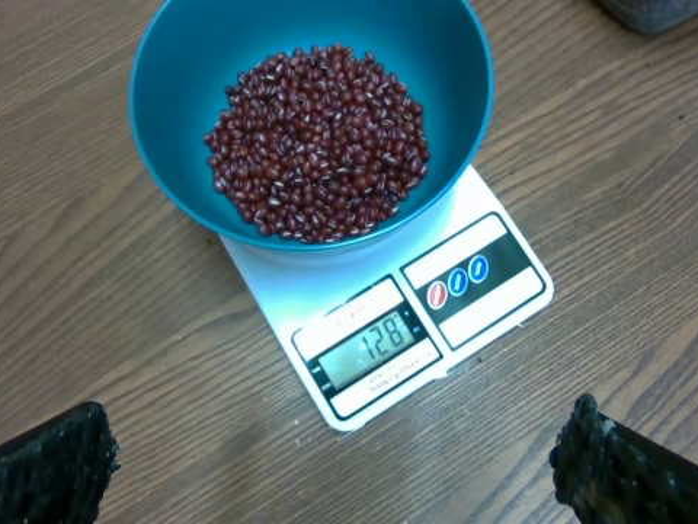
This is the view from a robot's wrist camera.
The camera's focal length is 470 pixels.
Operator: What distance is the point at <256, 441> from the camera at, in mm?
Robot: 269 mm.
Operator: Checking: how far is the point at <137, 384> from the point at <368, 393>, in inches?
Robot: 5.5 in.
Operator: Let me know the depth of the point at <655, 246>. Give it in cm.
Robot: 29.3 cm.
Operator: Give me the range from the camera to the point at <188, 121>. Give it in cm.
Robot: 25.7 cm.
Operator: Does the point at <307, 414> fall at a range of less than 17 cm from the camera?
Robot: No.
